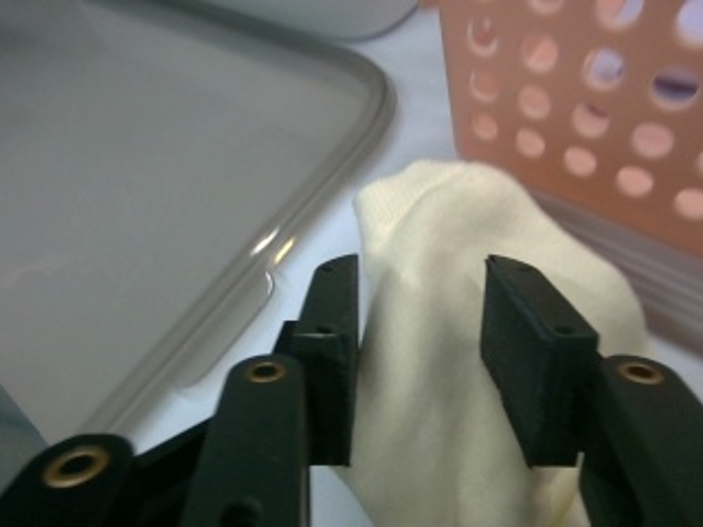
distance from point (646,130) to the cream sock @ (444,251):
5.4 cm
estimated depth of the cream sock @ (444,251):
11.0 cm
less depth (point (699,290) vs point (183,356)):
Point (699,290)
